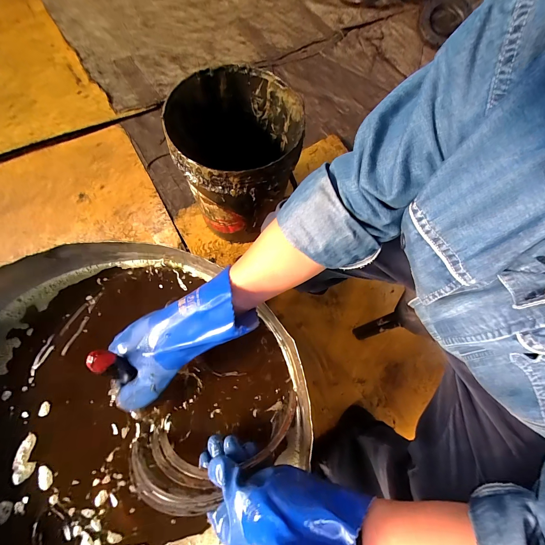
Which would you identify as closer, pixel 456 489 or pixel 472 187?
pixel 472 187

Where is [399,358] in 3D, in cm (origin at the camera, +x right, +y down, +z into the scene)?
(35.0, 23.7, 75.8)

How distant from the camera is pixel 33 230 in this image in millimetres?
817

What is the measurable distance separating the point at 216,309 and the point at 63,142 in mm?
977

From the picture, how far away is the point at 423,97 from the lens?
0.205 meters

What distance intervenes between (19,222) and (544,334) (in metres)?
1.174

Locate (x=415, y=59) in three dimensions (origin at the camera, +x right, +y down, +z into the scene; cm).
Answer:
(65.4, -97.4, 125.3)

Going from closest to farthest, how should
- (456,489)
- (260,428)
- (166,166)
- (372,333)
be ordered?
1. (456,489)
2. (260,428)
3. (372,333)
4. (166,166)

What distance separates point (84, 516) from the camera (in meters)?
0.372

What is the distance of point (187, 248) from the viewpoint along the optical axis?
32.05 inches

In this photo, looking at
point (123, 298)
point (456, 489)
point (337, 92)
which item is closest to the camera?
point (456, 489)

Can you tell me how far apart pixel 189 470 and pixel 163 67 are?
3.762 ft

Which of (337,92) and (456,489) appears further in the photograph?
(337,92)

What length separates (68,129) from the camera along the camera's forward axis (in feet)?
3.028

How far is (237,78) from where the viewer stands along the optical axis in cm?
59.5

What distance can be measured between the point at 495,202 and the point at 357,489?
0.499m

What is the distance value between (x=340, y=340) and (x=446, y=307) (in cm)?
51.7

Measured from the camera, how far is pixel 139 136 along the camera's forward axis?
0.913 metres

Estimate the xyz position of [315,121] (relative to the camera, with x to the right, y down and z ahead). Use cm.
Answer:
(14.7, -51.7, 93.7)

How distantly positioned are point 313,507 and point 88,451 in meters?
0.335

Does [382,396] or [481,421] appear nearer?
[481,421]

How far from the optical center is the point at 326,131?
955 mm

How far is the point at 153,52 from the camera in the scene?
0.947 meters
